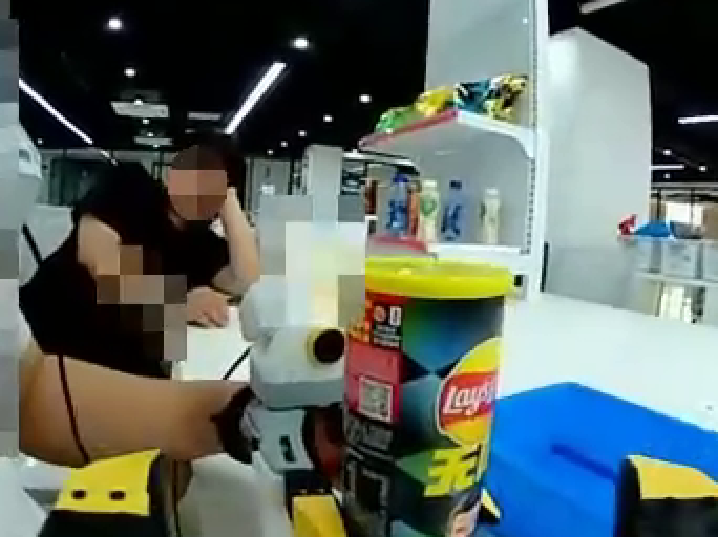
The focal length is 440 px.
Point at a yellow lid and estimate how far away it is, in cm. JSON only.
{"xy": [393, 275], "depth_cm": 15.4}
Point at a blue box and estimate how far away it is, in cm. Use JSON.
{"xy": [561, 439], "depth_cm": 39.9}
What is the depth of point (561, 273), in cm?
230.7
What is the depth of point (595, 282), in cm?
225.9
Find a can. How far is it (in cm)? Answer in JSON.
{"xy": [423, 353], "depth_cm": 15.2}
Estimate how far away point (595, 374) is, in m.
0.644
